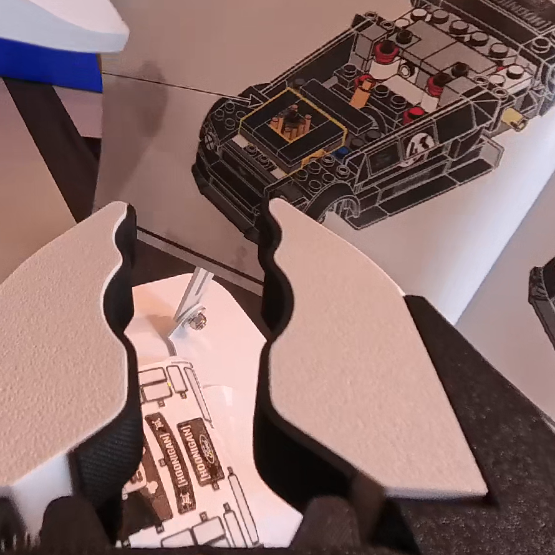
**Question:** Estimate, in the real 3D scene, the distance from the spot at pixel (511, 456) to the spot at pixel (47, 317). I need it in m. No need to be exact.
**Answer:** Around 0.07 m

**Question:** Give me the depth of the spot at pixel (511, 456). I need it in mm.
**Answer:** Around 74 mm

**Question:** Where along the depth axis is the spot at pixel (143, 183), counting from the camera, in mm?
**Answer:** Around 164 mm

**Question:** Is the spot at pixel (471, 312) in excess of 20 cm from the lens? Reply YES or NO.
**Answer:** NO

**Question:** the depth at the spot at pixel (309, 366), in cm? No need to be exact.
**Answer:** Around 8 cm

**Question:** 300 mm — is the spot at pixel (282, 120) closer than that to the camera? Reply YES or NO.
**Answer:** YES

